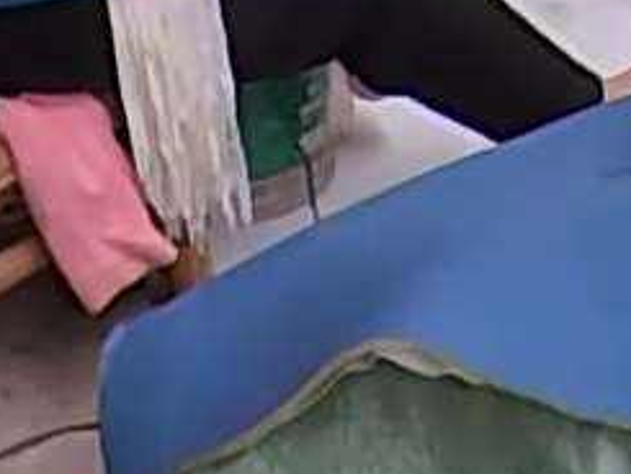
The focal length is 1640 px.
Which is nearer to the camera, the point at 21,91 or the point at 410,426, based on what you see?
the point at 410,426

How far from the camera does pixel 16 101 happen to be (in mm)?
1166

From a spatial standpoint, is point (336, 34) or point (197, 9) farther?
point (336, 34)

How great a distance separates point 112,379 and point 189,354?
2.51 inches

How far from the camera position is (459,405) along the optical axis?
85.8 cm

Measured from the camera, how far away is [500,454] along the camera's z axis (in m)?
0.854

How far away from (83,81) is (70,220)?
102 millimetres

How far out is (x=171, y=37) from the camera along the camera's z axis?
1.184 metres

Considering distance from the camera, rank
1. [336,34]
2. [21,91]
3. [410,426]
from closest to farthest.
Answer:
1. [410,426]
2. [21,91]
3. [336,34]

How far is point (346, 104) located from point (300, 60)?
266 mm

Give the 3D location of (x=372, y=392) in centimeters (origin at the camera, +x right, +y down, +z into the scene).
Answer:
(3.1, 8.4, 89.5)

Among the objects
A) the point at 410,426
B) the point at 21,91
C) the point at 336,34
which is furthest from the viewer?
the point at 336,34

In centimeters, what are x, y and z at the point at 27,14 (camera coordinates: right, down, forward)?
(-19.7, -15.3, 112.5)

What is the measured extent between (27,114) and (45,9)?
0.085m

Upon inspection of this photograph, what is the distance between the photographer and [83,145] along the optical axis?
1211 mm

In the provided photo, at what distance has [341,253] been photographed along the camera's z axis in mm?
968

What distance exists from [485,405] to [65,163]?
1.523ft

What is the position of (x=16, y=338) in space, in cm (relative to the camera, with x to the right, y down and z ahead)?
(-23.6, 8.0, 131.7)

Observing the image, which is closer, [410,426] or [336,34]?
[410,426]

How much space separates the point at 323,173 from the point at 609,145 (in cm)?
57.4

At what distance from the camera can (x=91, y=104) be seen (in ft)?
3.962

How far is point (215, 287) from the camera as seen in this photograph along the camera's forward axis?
1.028 m

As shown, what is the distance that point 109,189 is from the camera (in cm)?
123.1
